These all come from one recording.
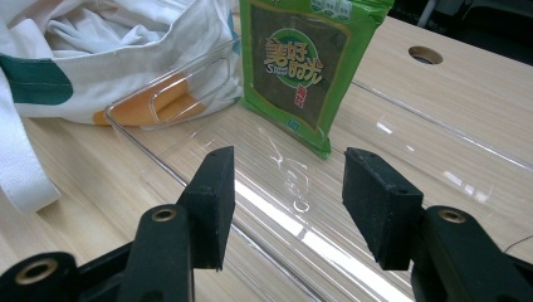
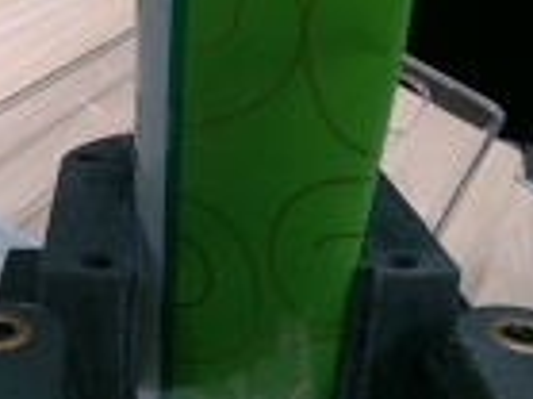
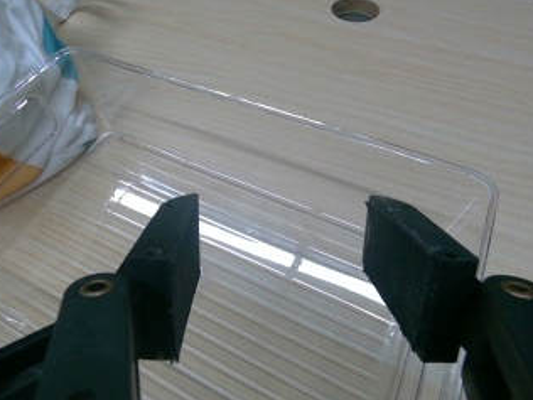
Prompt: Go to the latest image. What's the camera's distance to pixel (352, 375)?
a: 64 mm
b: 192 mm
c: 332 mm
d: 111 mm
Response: b

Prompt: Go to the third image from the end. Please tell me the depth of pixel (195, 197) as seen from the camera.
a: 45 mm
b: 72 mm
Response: b

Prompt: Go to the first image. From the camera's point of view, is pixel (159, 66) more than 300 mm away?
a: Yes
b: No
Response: b

